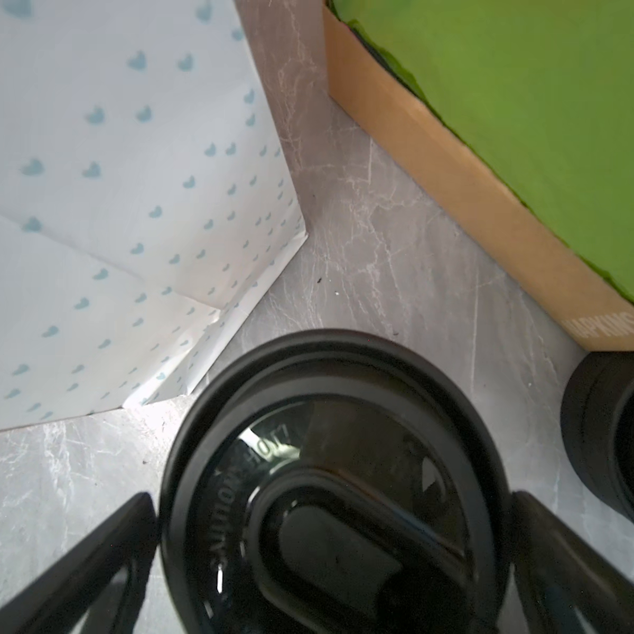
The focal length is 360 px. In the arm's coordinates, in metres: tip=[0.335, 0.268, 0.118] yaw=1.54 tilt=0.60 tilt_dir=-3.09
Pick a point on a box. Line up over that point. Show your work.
Box: pixel (569, 289)
Where the gripper would land: (344, 433)
Gap right in the picture ~ 0.105 m
Gap up in the picture ~ 0.069 m
Picture right, in the arm's axes = (cos(yaw), sin(yaw)) = (cos(1.54), sin(1.54)) = (0.031, 1.000)
Picture up, in the arm's axes = (-sin(yaw), cos(yaw)) = (-1.000, 0.031)
Move = gap right * picture right + gap up * picture up = 0.105 * (0.031, 1.000) + 0.069 * (-1.000, 0.031) = (-0.066, 0.107) m
Target = tip + move = (0.335, 0.268) + (-0.066, 0.107) = (0.269, 0.375) m
Length of the move = sqrt((-0.066)**2 + 0.107**2) = 0.126 m
Already lined up (within 0.02 m)? 0.126 >= 0.02, so no
